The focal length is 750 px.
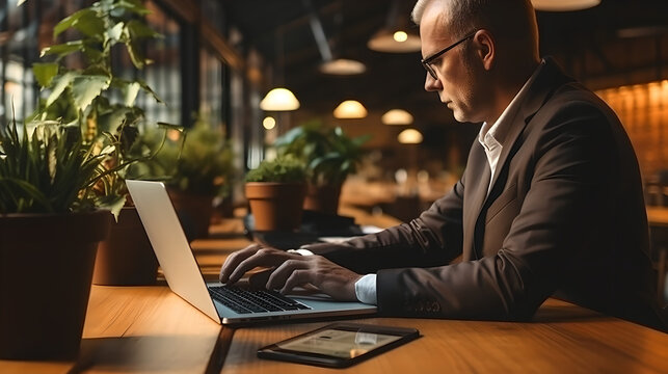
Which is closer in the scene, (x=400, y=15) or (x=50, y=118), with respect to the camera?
(x=50, y=118)

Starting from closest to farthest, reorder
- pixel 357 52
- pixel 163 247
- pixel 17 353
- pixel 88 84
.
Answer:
pixel 17 353 < pixel 163 247 < pixel 88 84 < pixel 357 52

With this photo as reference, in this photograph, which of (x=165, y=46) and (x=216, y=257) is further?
(x=165, y=46)

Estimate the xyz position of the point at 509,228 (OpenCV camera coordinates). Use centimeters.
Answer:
(40, 9, 170)

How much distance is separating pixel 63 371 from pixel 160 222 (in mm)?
472

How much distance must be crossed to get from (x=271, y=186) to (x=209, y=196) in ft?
1.12

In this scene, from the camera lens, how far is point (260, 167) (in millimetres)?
2963

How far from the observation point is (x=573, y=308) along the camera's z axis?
1.58 m

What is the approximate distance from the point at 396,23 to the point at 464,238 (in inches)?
159

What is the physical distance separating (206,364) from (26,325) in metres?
0.25

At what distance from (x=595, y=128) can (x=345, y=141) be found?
7.43ft

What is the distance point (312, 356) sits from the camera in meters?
1.06

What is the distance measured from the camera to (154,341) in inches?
47.5

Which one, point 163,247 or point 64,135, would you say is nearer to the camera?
point 64,135

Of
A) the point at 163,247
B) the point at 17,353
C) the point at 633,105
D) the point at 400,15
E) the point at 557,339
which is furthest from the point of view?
the point at 633,105

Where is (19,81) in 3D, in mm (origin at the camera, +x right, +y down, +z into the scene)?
(-1217, -408, 2910)

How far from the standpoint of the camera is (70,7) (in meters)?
3.37

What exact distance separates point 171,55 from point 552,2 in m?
3.89

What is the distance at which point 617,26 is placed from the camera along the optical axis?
1120 cm

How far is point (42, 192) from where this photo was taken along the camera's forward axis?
105cm

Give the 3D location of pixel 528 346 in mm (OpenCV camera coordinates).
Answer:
(302, 248, 1172)

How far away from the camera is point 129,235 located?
1.75m

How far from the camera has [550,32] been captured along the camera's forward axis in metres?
12.0
